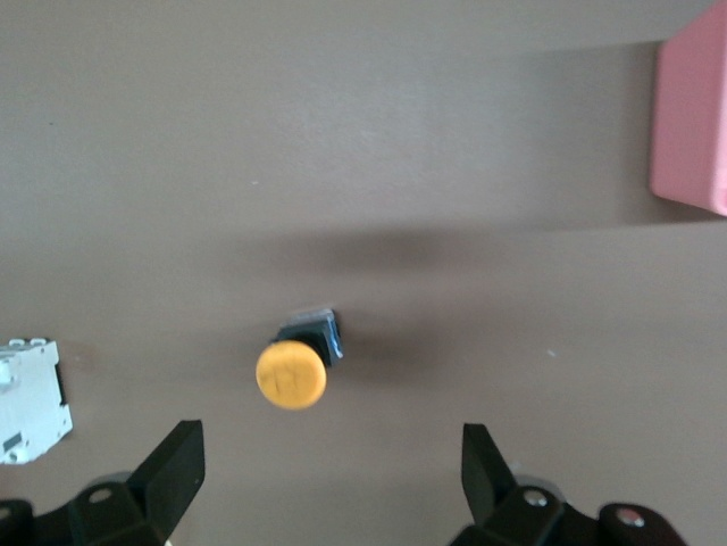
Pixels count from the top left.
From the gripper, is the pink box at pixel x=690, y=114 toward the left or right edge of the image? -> right
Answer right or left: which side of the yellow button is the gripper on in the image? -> right
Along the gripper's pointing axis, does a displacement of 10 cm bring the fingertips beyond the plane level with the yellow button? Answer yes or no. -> yes
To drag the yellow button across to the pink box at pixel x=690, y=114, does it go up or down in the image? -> up
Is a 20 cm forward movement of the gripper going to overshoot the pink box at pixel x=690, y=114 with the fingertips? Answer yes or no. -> yes
